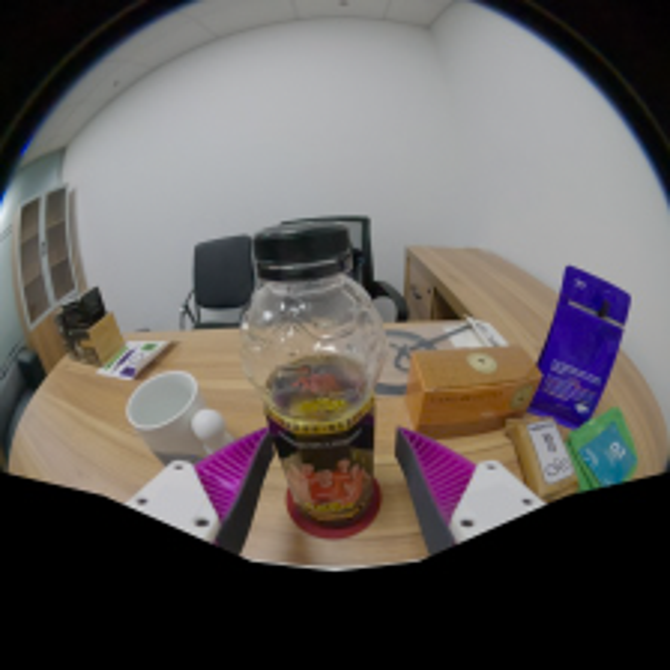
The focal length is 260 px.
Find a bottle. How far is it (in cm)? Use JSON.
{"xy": [312, 336], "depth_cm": 10.1}
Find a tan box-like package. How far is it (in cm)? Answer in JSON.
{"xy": [450, 393], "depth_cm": 22.9}
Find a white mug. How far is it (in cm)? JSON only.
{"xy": [168, 411], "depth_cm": 24.9}
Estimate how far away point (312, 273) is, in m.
0.097
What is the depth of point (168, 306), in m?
1.629
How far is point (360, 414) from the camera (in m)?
0.122
